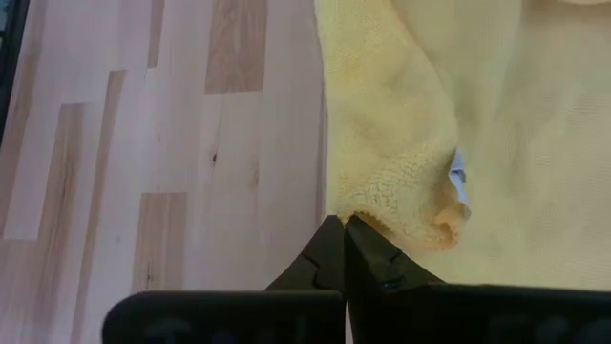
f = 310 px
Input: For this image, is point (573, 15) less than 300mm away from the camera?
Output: yes
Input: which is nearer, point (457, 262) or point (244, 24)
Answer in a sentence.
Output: It's point (457, 262).
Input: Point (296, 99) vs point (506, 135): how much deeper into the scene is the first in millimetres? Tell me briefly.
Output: Around 40mm deeper.
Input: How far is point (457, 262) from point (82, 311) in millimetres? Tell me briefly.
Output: Best guess: 252mm.
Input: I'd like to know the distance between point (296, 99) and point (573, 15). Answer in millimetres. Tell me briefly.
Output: Straight line: 179mm.
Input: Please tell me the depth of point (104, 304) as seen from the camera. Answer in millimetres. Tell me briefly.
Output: Depth: 216mm.
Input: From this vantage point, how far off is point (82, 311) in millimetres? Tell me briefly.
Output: Roughly 218mm.
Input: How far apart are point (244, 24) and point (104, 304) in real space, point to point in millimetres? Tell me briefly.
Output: approx 227mm
